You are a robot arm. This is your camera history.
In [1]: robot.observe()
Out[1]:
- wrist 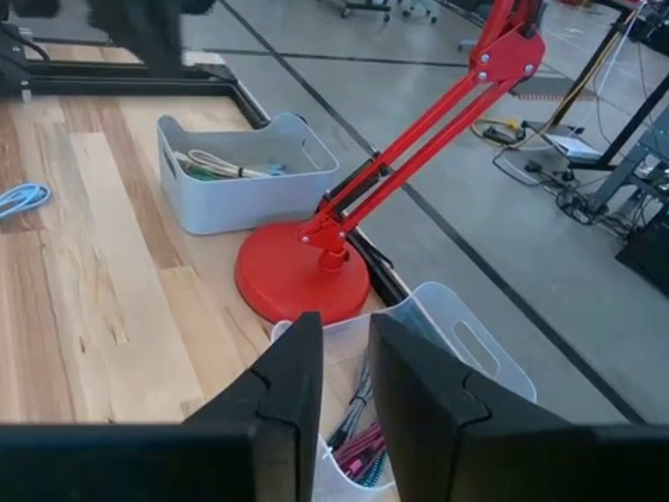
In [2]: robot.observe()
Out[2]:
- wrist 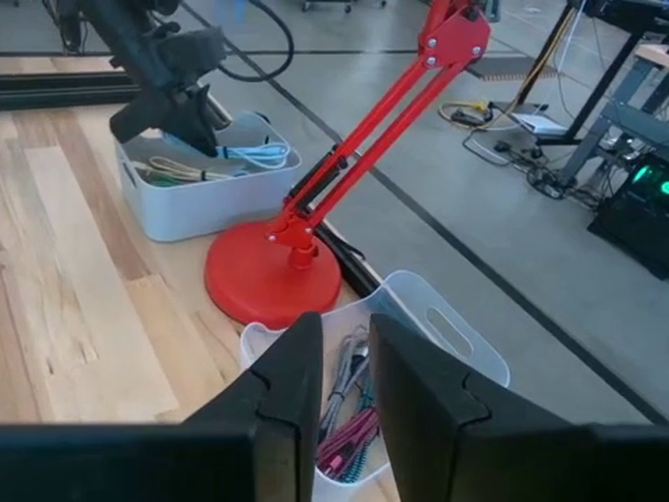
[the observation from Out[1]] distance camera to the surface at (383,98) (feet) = 11.8
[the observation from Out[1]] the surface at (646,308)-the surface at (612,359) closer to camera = surface at (612,359)
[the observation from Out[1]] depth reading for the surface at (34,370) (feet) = 1.1
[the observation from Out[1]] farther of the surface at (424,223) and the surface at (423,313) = surface at (424,223)
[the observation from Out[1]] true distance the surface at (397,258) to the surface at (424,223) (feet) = 1.2
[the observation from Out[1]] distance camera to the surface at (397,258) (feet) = 7.1
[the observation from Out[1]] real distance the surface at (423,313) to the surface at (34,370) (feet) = 1.1
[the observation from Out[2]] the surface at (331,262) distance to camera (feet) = 1.7
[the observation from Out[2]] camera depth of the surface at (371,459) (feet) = 1.2
